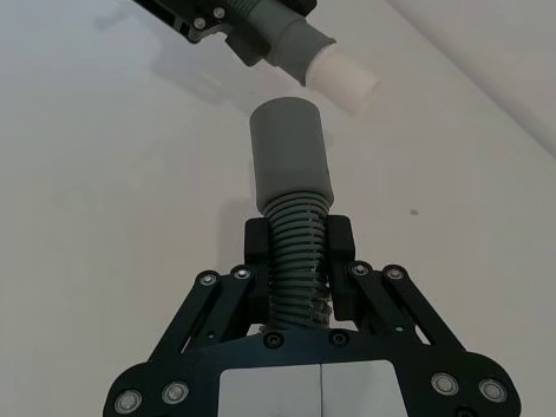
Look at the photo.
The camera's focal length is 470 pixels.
Input: For this photo, is the spot at [352, 380] or the long tube at pixel [294, 239] closer to the camera?
Output: the spot at [352, 380]
Input: For this photo, is the spot at [528, 204] or the spot at [85, 416] closer to the camera?
Output: the spot at [85, 416]
Input: For this photo, is the spot at [360, 290] or the spot at [473, 279] closer to the camera?
Output: the spot at [360, 290]
Input: For this photo, is the spot at [87, 46] or the spot at [239, 45] closer to the camera?
Output: the spot at [239, 45]
Input: Estimate the real-world distance between the long tube at pixel [294, 239] and the spot at [352, 380]. I need it in centimeters.
Output: 6.2 cm
